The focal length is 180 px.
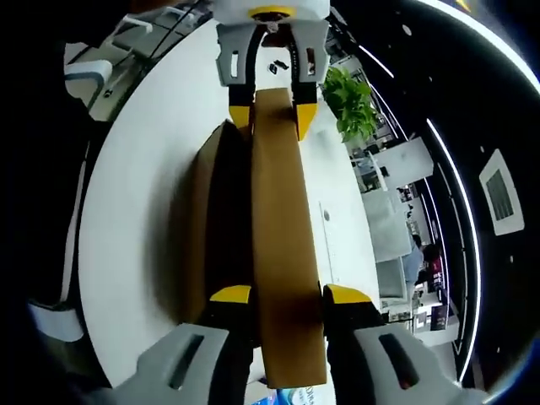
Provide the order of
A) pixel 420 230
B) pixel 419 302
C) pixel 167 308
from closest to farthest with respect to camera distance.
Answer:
pixel 167 308 → pixel 419 302 → pixel 420 230

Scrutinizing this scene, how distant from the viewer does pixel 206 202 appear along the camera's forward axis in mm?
181

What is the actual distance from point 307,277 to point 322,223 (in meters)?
0.452

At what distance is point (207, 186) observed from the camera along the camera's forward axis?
19.2 centimetres

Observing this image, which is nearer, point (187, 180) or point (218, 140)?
point (218, 140)

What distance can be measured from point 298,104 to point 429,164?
5.968 meters

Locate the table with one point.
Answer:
(126, 211)

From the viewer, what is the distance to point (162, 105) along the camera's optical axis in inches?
9.38

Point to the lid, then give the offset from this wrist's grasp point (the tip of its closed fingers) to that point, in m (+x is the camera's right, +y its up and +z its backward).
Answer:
(283, 202), offset (-0.011, 0.057, 0.004)

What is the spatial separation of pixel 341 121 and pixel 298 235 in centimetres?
68.5

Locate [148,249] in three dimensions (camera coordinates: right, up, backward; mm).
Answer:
(-173, -56, -176)

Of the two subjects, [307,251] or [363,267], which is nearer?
[307,251]

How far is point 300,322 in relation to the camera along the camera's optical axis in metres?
0.087

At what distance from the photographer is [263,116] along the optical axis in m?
0.166

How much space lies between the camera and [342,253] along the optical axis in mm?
585

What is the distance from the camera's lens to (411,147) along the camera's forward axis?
4.278 metres

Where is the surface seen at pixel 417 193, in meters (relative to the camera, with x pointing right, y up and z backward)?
(4.173, 0.373, -4.365)

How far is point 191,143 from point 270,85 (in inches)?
19.92

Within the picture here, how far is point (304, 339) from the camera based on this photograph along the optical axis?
3.23 inches
